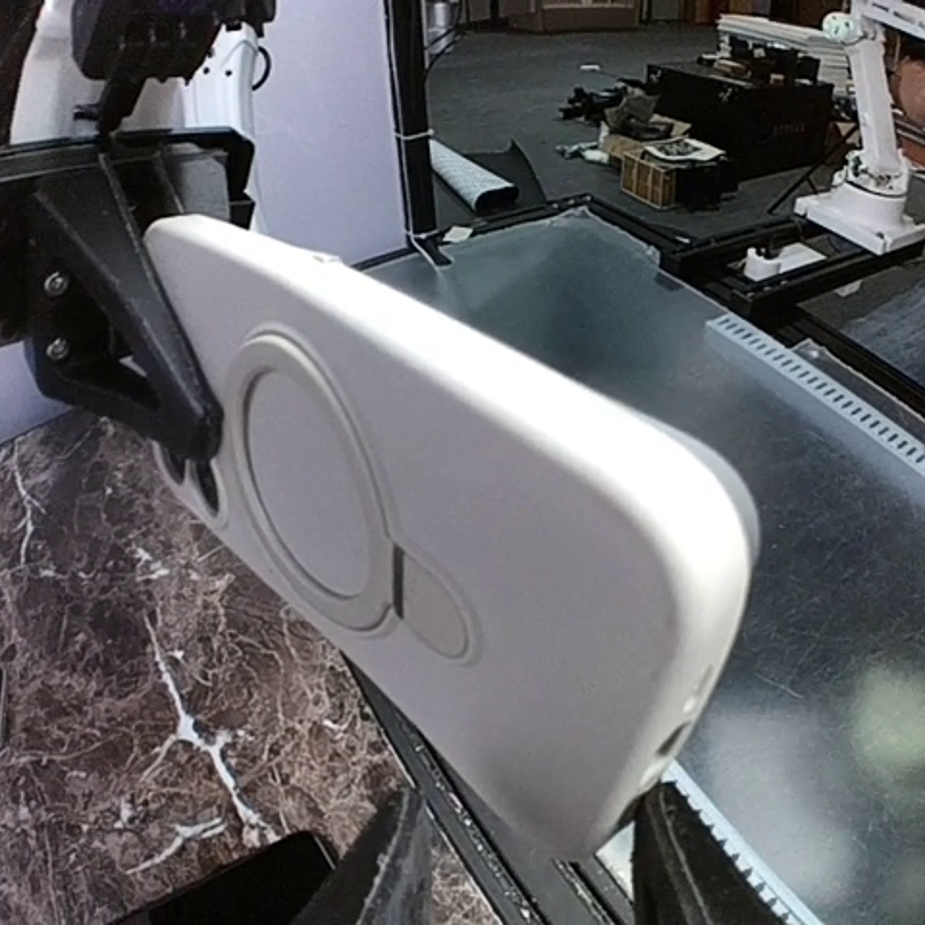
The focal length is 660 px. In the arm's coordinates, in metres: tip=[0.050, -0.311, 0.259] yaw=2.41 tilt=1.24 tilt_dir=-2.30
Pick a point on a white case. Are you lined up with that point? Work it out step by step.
White case: pixel (555, 544)
Going straight down, the gripper lands at: (531, 815)
Offset right in the picture ≈ 0.004 m
Offset up in the picture ≈ 0.017 m
Picture right, in the arm's axes = (cos(yaw), sin(yaw)) = (cos(2.41), sin(2.41)) = (-0.744, 0.668)
Picture up, in the arm's axes = (-sin(yaw), cos(yaw)) = (-0.668, -0.744)
Move = offset right × picture right + offset up × picture up = 0.004 × (-0.744, 0.668) + 0.017 × (-0.668, -0.744) = (-0.014, -0.010) m
New position = tip + move = (0.050, -0.311) + (-0.014, -0.010) = (0.036, -0.321) m
Length of the move = √((-0.014)² + (-0.010)²) = 0.017 m
Lined up (within 0.02 m)? 0.017 < 0.02, so yes
